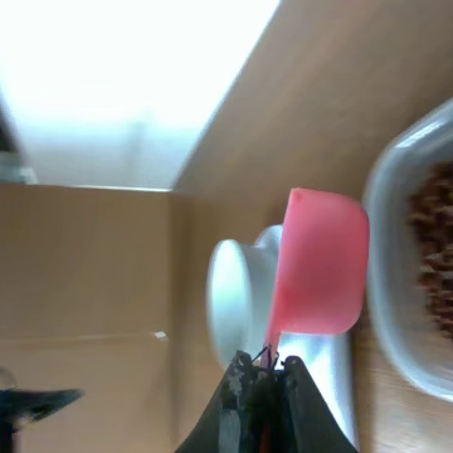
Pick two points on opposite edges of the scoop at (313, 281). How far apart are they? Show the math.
Real size ~ 2.4 cm
Opposite edges: (277, 276), (363, 289)
Size in pixels = sqrt((363 - 277)**2 + (289 - 276)**2) = 87 px
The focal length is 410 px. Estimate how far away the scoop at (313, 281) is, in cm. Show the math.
Distance from the camera = focal length * real size / size in pixels = 410 * 2.4 / 87 = 11.3 cm
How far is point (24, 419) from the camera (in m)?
0.449
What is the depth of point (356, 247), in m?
0.115
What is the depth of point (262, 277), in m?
0.350
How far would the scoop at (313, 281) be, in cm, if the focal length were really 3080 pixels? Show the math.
Distance from the camera = focal length * real size / size in pixels = 3080 * 2.4 / 87 = 85.0 cm
